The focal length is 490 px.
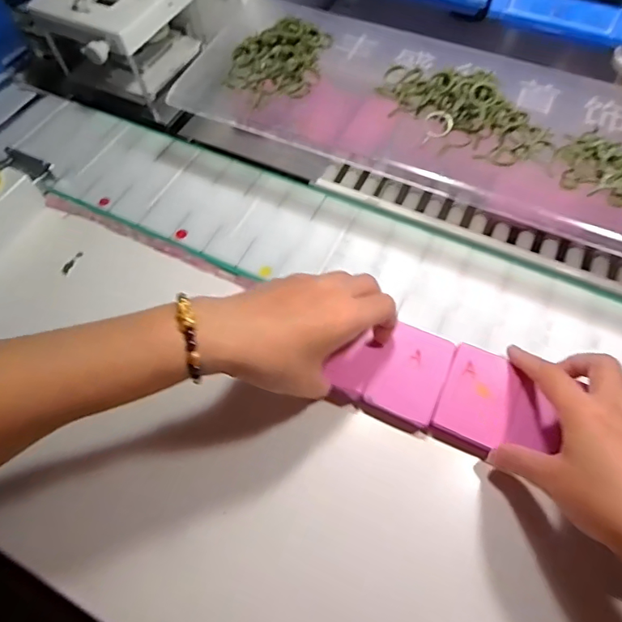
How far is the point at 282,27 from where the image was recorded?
0.416 metres

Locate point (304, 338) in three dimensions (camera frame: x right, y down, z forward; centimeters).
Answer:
(-0.3, 1.6, 31.0)

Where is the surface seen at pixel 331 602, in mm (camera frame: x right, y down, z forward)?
(16, 201, 363)

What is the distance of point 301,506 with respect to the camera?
37.5 cm

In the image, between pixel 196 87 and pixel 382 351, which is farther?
pixel 196 87

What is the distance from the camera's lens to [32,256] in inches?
19.33

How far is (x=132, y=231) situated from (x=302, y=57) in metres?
0.231

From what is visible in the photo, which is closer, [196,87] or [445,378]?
[445,378]

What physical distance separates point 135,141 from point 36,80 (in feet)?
0.707

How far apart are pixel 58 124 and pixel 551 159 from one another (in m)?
0.516

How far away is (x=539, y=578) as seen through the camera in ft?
1.122

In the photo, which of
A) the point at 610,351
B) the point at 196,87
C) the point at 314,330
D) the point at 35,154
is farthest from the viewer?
the point at 35,154

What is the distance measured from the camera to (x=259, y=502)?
14.70 inches

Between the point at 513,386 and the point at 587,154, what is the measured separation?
188 mm

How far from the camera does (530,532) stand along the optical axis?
0.350 metres

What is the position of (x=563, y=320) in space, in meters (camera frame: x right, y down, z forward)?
(0.215, 0.006, 0.406)

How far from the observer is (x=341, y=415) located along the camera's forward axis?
390mm

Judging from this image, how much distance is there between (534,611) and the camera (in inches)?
13.40

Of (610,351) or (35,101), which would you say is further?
(35,101)

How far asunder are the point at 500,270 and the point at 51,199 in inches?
17.58

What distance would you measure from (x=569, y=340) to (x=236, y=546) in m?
0.302

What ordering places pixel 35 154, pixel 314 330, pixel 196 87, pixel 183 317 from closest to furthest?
pixel 183 317 → pixel 314 330 → pixel 196 87 → pixel 35 154

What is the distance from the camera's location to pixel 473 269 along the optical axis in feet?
1.422
